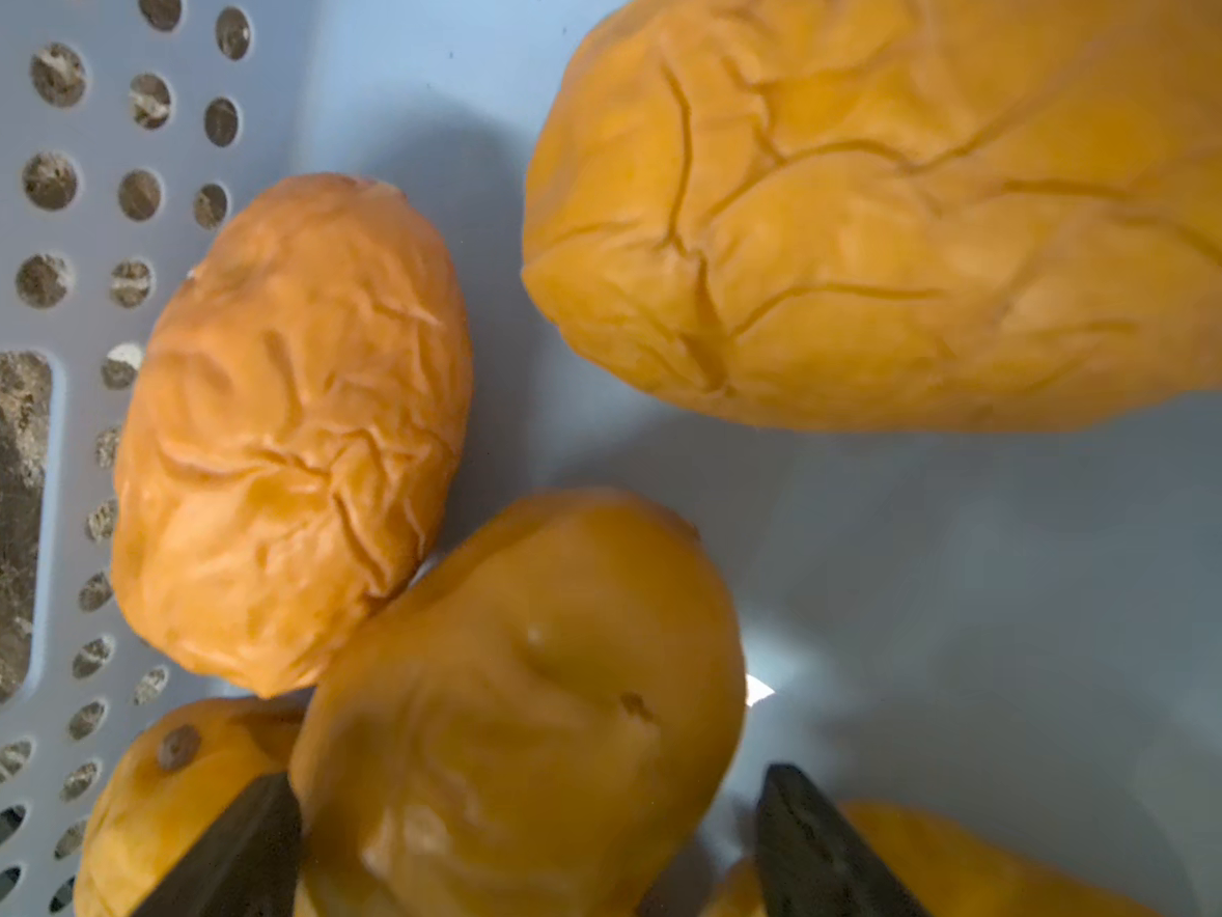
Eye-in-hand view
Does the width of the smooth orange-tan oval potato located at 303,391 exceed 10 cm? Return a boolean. False
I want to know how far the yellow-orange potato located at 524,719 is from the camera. About 8.5 cm.
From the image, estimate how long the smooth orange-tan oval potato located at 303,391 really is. About 8.2 cm.
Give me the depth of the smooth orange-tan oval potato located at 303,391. About 10.2 cm.
